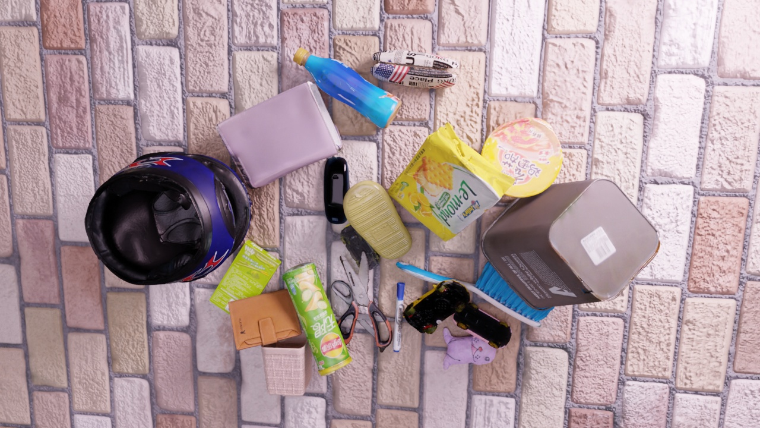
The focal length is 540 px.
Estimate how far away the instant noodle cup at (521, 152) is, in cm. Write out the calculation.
Edge pixels: (504, 123), (545, 190)
Actual size ≈ 14.2 cm
Size in the image = √((545 - 504)² + (190 - 123)²) = 79 px
Distance from the camera = focal length × actual size / size in the image = 540 × 14.2 / 79 = 97.1 cm
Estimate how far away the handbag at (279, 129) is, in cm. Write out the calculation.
Edge pixels: (232, 159), (329, 113)
Actual size ≈ 20.5 cm
Size in the image = √((329 - 232)² + (159 - 113)²) = 107 px
Distance from the camera = focal length × actual size / size in the image = 540 × 20.5 / 107 = 103.5 cm
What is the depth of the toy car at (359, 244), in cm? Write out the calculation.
Edge pixels: (341, 230), (375, 267)
Actual size ≈ 10.1 cm
Size in the image = √((375 - 341)² + (267 - 230)²) = 50 px
Distance from the camera = focal length × actual size / size in the image = 540 × 10.1 / 50 = 109.1 cm
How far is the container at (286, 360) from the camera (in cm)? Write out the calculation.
Edge pixels: (301, 334), (301, 395)
Actual size ≈ 12.7 cm
Size in the image = 395 - 334 = 61 px
Distance from the camera = focal length × actual size / size in the image = 540 × 12.7 / 61 = 112.4 cm
